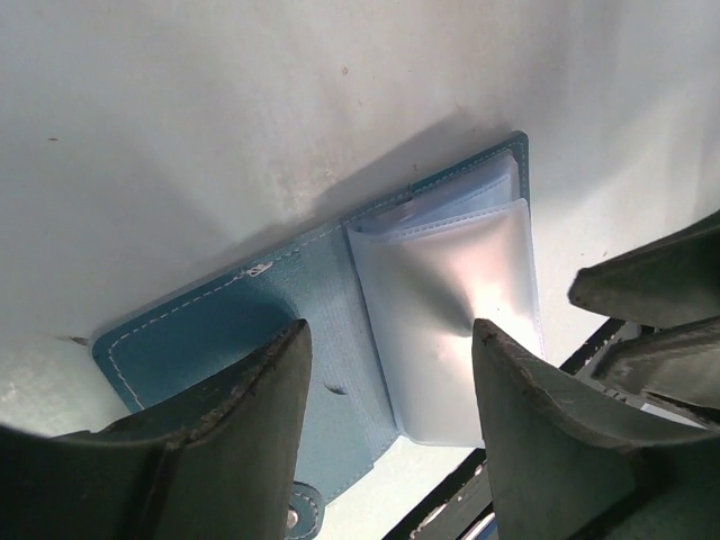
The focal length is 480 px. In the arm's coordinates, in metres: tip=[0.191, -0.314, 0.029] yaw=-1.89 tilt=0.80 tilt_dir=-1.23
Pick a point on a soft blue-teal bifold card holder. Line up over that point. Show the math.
Soft blue-teal bifold card holder: at (198, 332)
Spot straight below the gripper: (350, 303)
Gap right in the picture ≈ -0.050 m
Gap up in the picture ≈ 0.009 m (measured in the arm's xy plane; from this camera angle, the point appears below the landing spot)
Picture right, in the arm's axes = (cos(yaw), sin(yaw)) = (cos(-1.89), sin(-1.89)) = (-0.314, -0.949)
Picture up, in the arm's axes = (-sin(yaw), cos(yaw)) = (0.949, -0.314)
Move = gap right · picture right + gap up · picture up = -0.050 · (-0.314, -0.949) + 0.009 · (0.949, -0.314) = (0.024, 0.045) m
Goal = tip + move = (0.191, -0.314) + (0.024, 0.045) = (0.215, -0.269) m
Distance to move = √(0.024² + 0.045²) = 0.051 m
Lined up before moving (within 0.02 m)? 0.051 ≥ 0.02, so no
